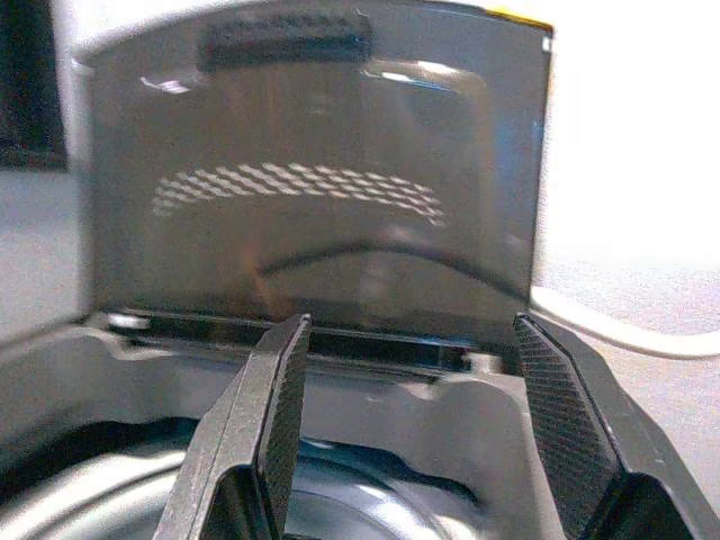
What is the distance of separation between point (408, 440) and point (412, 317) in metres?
0.10

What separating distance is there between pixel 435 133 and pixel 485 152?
0.04 m

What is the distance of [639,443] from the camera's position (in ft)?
0.23

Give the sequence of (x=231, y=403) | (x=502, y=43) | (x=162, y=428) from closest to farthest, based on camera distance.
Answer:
(x=231, y=403)
(x=502, y=43)
(x=162, y=428)

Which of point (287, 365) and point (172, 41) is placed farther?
point (172, 41)

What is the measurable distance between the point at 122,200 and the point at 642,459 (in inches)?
17.97

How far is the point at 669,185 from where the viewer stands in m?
0.45

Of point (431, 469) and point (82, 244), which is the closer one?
point (431, 469)

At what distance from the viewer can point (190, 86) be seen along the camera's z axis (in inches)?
15.62

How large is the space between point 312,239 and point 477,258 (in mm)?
137

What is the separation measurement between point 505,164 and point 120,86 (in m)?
0.35

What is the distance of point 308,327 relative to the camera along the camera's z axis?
10.5 centimetres

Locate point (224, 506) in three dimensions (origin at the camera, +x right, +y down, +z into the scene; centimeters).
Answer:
(-2.0, 3.5, 6.6)

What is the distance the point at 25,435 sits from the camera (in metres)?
0.39

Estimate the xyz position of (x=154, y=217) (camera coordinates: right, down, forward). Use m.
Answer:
(-0.192, -0.044, 0.422)

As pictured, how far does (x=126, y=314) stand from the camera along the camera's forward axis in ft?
1.40

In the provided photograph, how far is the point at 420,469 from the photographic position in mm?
336

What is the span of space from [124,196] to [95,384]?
0.17 meters

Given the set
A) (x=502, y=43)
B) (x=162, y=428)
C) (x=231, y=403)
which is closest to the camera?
(x=231, y=403)

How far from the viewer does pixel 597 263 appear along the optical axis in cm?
46.8

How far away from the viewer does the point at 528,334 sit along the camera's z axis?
102mm

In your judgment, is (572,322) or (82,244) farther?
(82,244)

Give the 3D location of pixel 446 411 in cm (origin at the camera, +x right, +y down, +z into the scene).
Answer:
(6.0, 10.3, 31.9)
